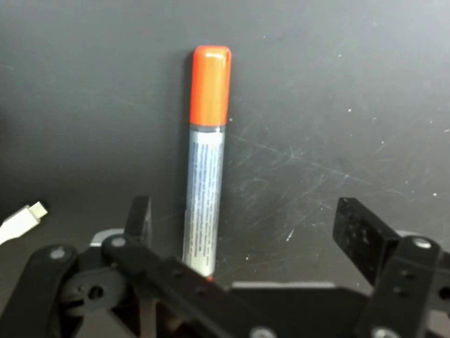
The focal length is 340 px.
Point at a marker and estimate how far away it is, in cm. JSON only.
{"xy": [211, 71], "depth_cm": 15.5}
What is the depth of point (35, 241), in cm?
19.7
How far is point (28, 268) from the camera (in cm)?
10.1
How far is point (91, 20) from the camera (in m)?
0.161
